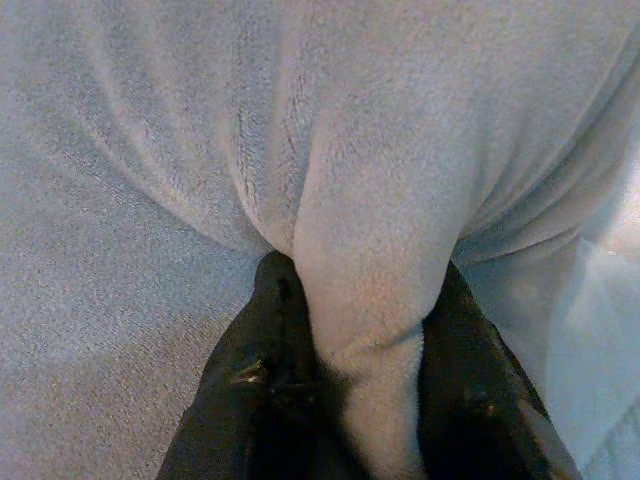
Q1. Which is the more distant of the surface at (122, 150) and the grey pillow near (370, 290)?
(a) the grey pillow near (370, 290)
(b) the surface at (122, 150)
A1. b

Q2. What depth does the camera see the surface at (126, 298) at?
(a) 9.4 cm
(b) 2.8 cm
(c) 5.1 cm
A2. a

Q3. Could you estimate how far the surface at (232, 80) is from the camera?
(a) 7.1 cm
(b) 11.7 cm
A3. a

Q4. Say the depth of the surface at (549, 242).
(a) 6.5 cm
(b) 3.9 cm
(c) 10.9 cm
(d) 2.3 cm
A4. c

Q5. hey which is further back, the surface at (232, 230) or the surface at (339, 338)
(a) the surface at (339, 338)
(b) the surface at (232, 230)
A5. b

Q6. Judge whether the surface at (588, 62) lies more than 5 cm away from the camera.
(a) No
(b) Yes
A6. b

